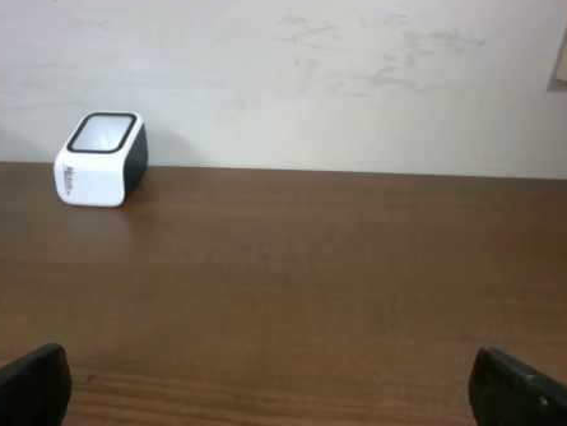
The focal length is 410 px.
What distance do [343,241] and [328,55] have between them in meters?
0.26

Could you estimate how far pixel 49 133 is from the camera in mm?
627

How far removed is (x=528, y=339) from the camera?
340 mm

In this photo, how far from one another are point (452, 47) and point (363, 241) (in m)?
0.30

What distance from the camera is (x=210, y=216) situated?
505 millimetres

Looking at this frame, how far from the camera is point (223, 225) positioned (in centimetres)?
48.7

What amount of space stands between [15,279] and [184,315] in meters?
0.18

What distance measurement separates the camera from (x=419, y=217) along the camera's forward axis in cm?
51.5

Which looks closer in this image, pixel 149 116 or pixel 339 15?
pixel 339 15

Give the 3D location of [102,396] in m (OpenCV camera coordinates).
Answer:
(-0.125, 0.127, 0.279)

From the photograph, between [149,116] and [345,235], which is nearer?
[345,235]

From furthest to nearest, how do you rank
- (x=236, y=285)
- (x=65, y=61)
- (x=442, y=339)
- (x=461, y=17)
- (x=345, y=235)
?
(x=65, y=61) > (x=461, y=17) > (x=345, y=235) > (x=236, y=285) > (x=442, y=339)

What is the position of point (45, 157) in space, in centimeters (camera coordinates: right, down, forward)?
(-38.3, -8.9, 64.7)

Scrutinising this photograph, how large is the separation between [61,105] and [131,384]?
48.1 cm

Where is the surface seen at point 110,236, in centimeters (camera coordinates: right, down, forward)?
(-19.6, 2.7, 45.8)

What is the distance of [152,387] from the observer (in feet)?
0.94

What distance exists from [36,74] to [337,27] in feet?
1.42

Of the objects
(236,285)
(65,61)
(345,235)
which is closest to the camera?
(236,285)

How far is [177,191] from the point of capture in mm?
560

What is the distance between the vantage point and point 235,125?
61.2 centimetres

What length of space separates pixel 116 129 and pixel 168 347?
33.6 cm

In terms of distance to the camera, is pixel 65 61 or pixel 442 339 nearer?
pixel 442 339

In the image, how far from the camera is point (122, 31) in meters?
0.55
